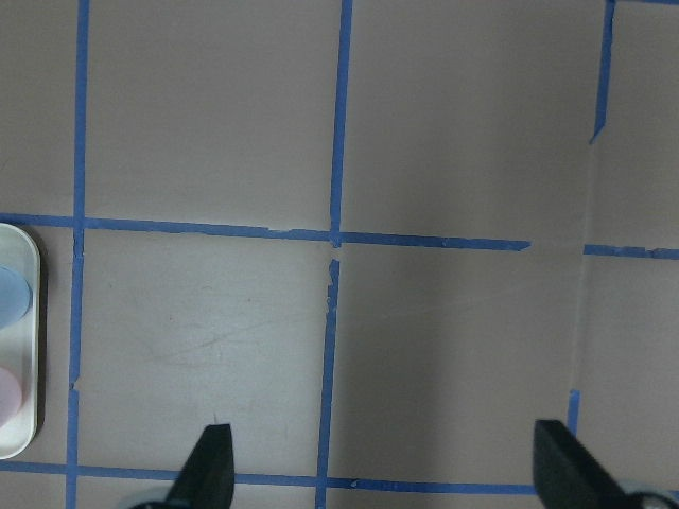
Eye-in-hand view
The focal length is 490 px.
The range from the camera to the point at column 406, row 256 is 18 in.
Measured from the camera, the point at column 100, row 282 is 18 in away.
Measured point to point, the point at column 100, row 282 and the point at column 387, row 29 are 14 in apart.
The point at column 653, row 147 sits 18 in from the camera.
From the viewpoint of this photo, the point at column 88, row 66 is 18 in away.
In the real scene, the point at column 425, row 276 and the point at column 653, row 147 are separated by 10 in, point to point.
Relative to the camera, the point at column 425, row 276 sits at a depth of 19 in.
